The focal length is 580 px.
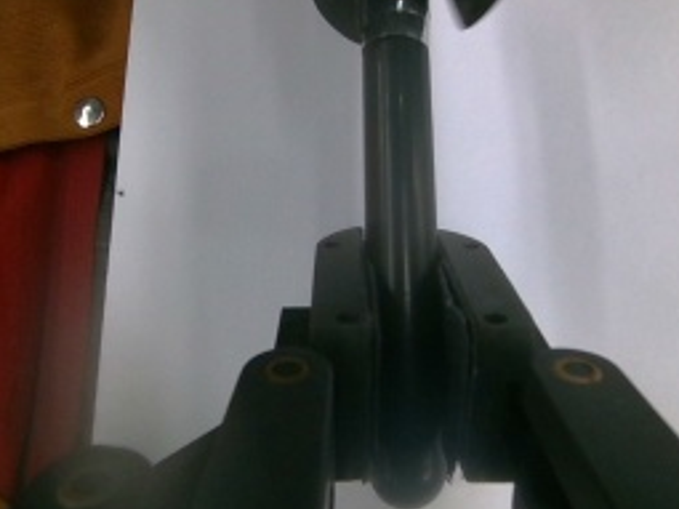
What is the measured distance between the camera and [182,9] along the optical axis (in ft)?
0.618

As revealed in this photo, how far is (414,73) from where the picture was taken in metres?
0.088

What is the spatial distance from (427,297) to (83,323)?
0.198 metres

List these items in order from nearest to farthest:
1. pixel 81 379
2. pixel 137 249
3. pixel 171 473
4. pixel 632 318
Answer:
1. pixel 171 473
2. pixel 632 318
3. pixel 137 249
4. pixel 81 379

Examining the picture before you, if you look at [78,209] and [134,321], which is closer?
[134,321]

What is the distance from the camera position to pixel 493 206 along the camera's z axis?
0.170m

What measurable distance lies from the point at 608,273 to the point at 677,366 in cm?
3.1

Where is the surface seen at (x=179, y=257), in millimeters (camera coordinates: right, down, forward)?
(-50, 1, 181)

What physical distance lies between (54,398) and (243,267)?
0.399ft

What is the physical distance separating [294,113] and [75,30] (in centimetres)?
14.1

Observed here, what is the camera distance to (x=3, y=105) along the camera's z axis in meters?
0.243

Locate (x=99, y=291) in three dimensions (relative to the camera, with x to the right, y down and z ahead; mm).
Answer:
(-100, 15, 243)

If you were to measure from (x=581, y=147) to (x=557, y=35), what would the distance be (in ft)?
0.115

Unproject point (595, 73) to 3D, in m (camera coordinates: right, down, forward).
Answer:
(0.076, -0.054, 0.169)

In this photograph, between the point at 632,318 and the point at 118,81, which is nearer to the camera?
the point at 632,318

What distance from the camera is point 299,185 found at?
178 mm

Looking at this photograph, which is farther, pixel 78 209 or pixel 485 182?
pixel 78 209

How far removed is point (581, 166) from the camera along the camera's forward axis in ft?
0.548

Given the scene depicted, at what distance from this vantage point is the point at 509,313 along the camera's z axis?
7.3cm

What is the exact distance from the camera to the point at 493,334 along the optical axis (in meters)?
0.070

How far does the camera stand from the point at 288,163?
179 millimetres

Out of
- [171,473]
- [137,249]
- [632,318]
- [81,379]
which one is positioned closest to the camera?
[171,473]

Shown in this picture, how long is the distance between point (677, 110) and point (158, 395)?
0.578ft
